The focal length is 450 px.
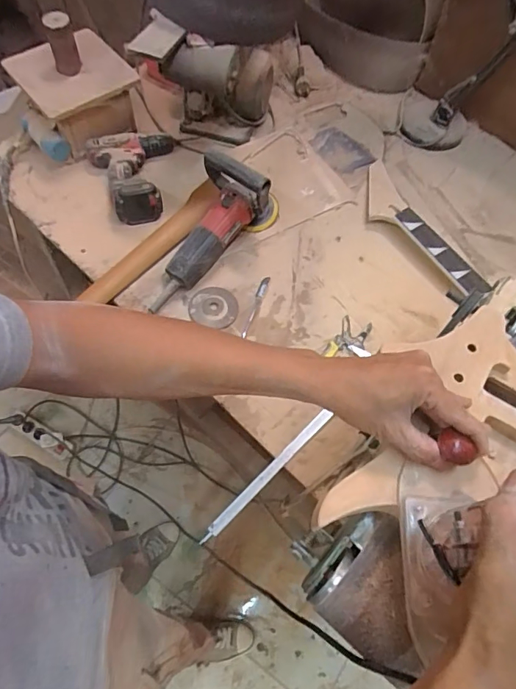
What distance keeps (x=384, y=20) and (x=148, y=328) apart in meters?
1.203

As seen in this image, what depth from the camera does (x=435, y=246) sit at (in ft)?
2.812

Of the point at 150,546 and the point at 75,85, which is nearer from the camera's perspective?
the point at 75,85

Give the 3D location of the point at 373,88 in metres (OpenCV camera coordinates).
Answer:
(0.269, -0.602, 1.113)

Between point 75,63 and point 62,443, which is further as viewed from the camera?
point 62,443

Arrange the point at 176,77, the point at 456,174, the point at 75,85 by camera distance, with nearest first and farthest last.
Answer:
the point at 176,77
the point at 75,85
the point at 456,174

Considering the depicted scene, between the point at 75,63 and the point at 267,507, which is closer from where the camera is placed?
the point at 75,63

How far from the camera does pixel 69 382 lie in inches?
14.34

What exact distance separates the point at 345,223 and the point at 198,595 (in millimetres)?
1044

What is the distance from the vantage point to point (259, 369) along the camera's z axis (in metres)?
0.384

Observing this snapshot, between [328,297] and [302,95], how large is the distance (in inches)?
21.71

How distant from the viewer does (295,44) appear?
3.657ft

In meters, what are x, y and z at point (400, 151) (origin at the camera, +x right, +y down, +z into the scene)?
(0.311, -0.423, 1.033)

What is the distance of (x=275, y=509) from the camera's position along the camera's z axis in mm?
1275

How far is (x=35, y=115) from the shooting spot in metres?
0.938

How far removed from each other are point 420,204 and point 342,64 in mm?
420

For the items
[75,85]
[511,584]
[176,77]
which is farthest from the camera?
[75,85]

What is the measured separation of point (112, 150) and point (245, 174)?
0.338 m

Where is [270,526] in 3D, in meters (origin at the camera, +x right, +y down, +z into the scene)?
(0.032, 0.524, 1.277)

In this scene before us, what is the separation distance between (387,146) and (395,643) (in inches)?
38.02

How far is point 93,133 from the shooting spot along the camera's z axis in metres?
0.972

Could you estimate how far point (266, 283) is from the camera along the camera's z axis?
0.848 m

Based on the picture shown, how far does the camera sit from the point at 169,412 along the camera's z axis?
1.438 meters
